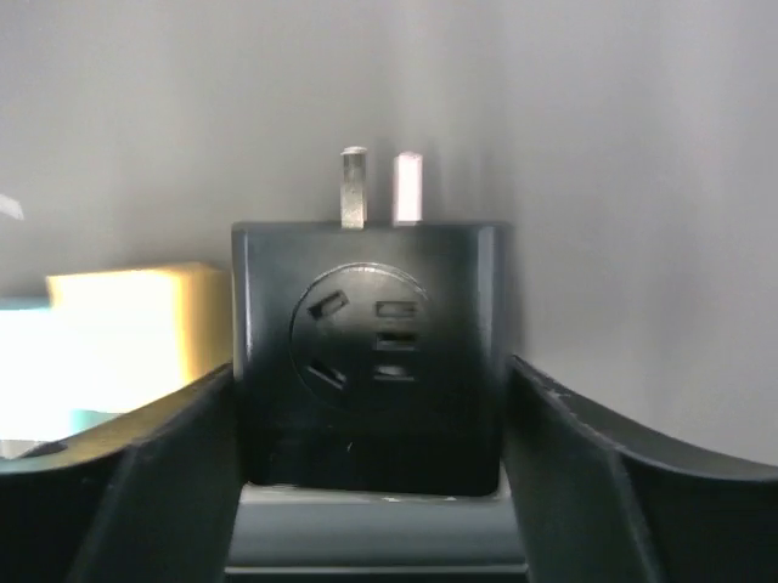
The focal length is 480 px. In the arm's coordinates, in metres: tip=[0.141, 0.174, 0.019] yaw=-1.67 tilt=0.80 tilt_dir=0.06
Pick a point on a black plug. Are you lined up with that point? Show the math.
Black plug: at (371, 328)
Spot straight below the gripper: (377, 360)
Gap right in the picture ≈ 0.008 m
Gap up in the picture ≈ 0.018 m
Picture right, in the arm's axes = (cos(yaw), sin(yaw)) = (cos(-1.67), sin(-1.67)) = (-0.099, -0.995)
Picture up, in the arm's axes = (-sin(yaw), cos(yaw)) = (0.995, -0.099)
Move = gap right · picture right + gap up · picture up = 0.008 · (-0.099, -0.995) + 0.018 · (0.995, -0.099) = (0.017, -0.010) m
Goal = tip + move = (0.141, 0.174) + (0.017, -0.010) = (0.158, 0.164) m
Length of the move = √(0.017² + (-0.010)²) = 0.01972 m
Lined up (within 0.02 m)? 0.01972 < 0.02, so yes
